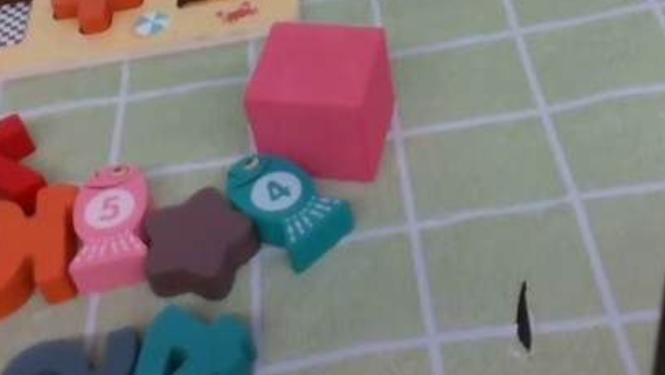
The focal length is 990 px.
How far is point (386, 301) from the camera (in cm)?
29.1
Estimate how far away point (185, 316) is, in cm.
28.1
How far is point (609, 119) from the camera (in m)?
0.335
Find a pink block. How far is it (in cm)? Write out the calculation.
Position in the image: (317, 103)
Edges: (314, 175), (324, 25)
Span in the image = sqrt((324 - 314)^2 + (175 - 25)^2) = 150 px
Actual span: about 4.9 cm
Depth = focal length * actual span / span in the image = 990 * 4.9 / 150 = 32.3 cm
